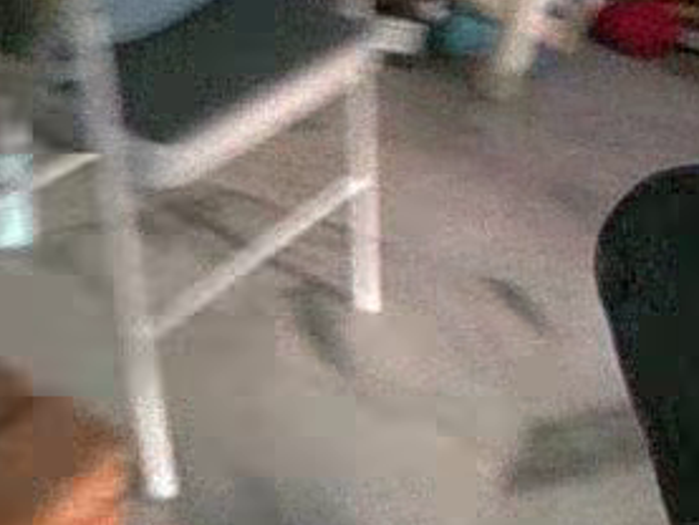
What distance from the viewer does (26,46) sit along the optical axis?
2.911ft

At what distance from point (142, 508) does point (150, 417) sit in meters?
0.105

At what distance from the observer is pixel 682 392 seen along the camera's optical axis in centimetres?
9.3

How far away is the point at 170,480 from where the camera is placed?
3.418 feet

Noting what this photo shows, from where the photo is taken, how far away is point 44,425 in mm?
843

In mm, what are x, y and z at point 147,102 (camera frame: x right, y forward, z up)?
(-179, 885, 141)

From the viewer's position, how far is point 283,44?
1.010 meters

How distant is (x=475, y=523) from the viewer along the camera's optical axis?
1.091 metres

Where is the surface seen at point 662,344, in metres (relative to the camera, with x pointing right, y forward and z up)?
(0.027, 0.096, -0.007)

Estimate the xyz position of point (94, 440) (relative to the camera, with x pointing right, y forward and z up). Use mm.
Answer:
(-213, 844, -148)

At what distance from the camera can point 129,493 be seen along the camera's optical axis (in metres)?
1.032

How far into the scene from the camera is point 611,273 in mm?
107

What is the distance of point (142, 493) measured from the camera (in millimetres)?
1034
